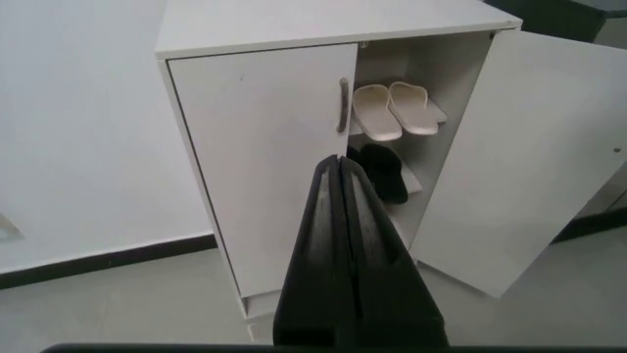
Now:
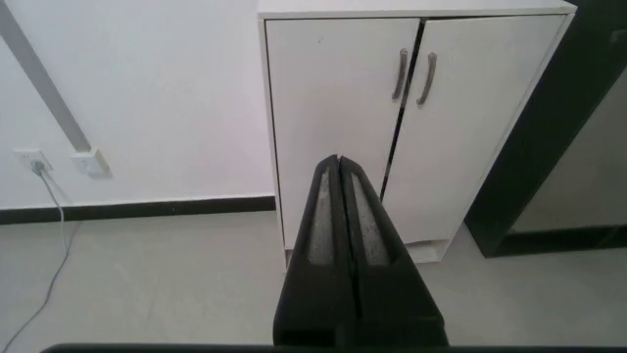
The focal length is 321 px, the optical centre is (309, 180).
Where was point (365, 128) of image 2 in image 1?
[311, 166]
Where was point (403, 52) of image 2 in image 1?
[343, 81]
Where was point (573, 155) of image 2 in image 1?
hidden
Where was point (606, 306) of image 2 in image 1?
[570, 302]
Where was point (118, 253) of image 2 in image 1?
[41, 326]
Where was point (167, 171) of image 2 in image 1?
[93, 222]
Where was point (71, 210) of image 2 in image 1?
out of view
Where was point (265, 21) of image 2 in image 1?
[168, 61]
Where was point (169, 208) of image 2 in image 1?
[104, 261]
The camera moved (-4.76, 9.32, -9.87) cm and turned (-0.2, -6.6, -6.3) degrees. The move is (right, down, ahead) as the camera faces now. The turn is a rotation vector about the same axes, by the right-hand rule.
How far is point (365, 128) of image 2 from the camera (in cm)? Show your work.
In image 1: (311, 166)
Lens distortion: small
Corrected for the turn = (311, 166) rotated by (0.2, 6.6, 6.3) degrees = (350, 167)
Shift in y = 167 − 128 = 39 px
Pixels from centre = 167 − 180 = -13 px
Depth = (focal length × move down − pixels from centre × move ahead) ÷ shift = (321 × 9.32 − (-13) × (-9.87)) ÷ 39 = (2991.72 − 128.31) ÷ 39 = 2863.41 ÷ 39 = 73.4 cm
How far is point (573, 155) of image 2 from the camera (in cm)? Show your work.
In image 1: hidden, so can't triangulate
Estimated depth ≈ 87.8 cm
